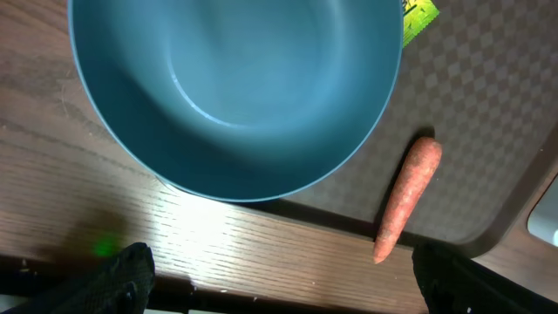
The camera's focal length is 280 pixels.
In terms of distance to the camera, between the spot at pixel (543, 246) and the spot at pixel (480, 38) the larger belongs to the spot at pixel (543, 246).
Seen from the camera, the spot at pixel (173, 212) lies at a depth of 10.1 inches.
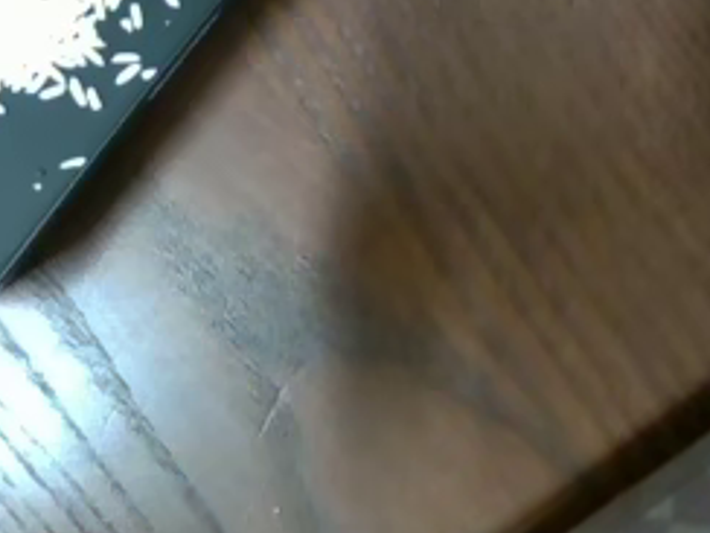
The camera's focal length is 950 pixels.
Seen from the camera, the spot at pixel (91, 447) lies at a depth of 8.8 inches.
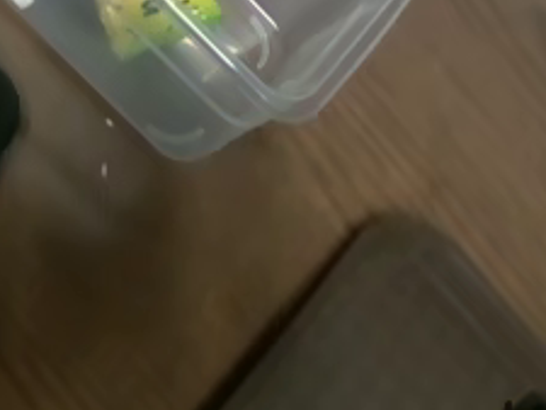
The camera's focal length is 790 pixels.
Seen from the camera, the spot at pixel (532, 241) lies at a depth of 19.8 inches.
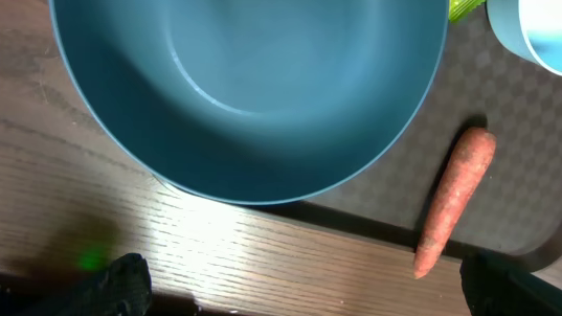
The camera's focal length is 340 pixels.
Seen from the camera, the spot at pixel (97, 51) lies at a depth of 6.7 inches.
